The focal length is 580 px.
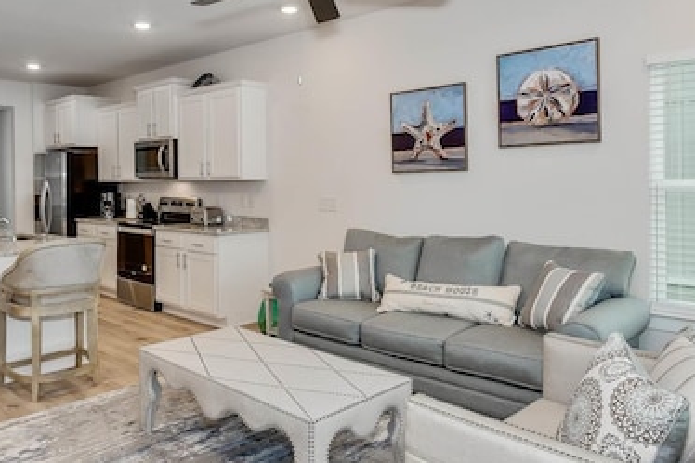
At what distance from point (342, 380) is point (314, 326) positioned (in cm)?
131

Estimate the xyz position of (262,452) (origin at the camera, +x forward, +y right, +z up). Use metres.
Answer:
(2.89, -0.43, -1.07)

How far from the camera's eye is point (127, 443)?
292 centimetres

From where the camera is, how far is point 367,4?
14.2 ft

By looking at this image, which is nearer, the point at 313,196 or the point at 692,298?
the point at 692,298

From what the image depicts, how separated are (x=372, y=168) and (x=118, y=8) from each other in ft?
7.70

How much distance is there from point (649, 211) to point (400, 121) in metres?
1.78

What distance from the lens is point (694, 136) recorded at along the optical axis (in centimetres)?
336

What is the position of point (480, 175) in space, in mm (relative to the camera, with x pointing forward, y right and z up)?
(4132, 908, 401)

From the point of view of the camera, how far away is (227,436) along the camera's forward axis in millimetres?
3041

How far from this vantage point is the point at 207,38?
5175 millimetres

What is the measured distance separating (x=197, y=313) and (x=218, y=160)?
1466 millimetres

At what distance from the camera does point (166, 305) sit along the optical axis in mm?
5800

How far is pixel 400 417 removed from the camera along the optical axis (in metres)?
2.67

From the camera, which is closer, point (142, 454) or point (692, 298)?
point (142, 454)

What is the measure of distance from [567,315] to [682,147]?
1165 millimetres

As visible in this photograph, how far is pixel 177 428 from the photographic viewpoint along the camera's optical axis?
3.11 m

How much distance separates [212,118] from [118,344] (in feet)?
7.50

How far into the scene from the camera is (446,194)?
4313mm

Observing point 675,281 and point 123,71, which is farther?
point 123,71

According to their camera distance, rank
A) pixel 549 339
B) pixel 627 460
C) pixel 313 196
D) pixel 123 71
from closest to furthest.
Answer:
pixel 627 460 < pixel 549 339 < pixel 313 196 < pixel 123 71

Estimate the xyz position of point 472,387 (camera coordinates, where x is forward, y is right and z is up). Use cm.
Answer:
(324, 65, -82)

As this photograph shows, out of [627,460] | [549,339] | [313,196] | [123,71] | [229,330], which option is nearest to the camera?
[627,460]
